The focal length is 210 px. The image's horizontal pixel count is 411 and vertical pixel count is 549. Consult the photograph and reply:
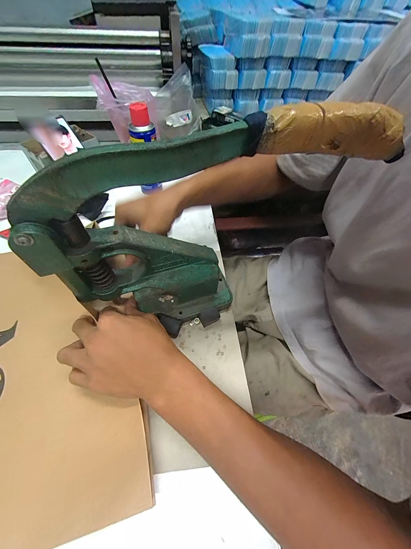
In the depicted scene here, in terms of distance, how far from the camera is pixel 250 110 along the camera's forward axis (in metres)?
0.581

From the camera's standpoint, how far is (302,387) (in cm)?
37.0

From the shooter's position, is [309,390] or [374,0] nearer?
[309,390]

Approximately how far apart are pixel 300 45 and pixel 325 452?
4.075ft

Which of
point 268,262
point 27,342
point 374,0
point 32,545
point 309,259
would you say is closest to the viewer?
point 32,545

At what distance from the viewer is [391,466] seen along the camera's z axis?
781 mm

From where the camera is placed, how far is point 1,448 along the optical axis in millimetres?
215

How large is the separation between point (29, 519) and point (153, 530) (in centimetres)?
11.4

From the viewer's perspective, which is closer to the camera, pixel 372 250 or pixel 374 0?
pixel 372 250

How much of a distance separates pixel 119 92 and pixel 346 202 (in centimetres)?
52.6

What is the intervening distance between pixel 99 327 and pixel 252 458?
0.599 feet

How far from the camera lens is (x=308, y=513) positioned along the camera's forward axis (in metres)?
0.170

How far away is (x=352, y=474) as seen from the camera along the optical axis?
30.16 inches

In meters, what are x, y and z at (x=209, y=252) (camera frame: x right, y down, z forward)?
(0.005, -0.029, 0.283)

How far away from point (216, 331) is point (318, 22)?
710 millimetres

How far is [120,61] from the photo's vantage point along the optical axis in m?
0.533

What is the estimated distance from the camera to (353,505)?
175 millimetres

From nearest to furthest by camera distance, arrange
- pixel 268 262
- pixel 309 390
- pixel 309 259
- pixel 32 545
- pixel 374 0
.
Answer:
1. pixel 32 545
2. pixel 309 390
3. pixel 309 259
4. pixel 268 262
5. pixel 374 0

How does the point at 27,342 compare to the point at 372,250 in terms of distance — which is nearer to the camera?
the point at 372,250

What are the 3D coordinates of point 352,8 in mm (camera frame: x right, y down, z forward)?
(465, -841, 672)

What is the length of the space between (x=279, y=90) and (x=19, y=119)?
0.693 meters

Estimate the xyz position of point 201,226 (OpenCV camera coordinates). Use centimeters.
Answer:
(-0.9, -10.4, 46.2)

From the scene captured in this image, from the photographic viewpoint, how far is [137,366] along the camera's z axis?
21.3 cm
